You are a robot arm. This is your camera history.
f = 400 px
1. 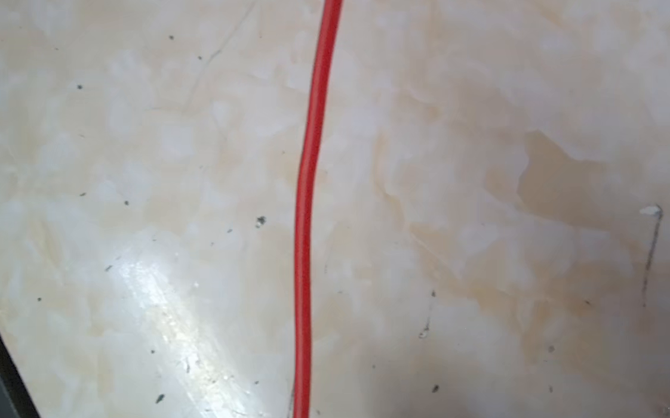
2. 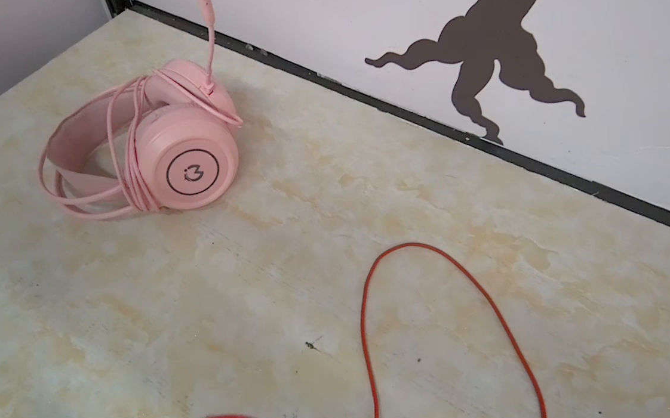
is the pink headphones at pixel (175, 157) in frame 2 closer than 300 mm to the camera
nope

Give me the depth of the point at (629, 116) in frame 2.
Depth: 446 mm.

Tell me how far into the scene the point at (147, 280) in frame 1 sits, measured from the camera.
It's roughly 160 mm from the lens.

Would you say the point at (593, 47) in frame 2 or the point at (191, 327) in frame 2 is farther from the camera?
That would be the point at (593, 47) in frame 2.

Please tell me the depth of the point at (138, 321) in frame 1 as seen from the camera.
157 mm, roughly.

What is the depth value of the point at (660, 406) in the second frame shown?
Maybe 336 mm.

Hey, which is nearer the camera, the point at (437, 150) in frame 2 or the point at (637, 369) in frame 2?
Looks like the point at (637, 369) in frame 2.

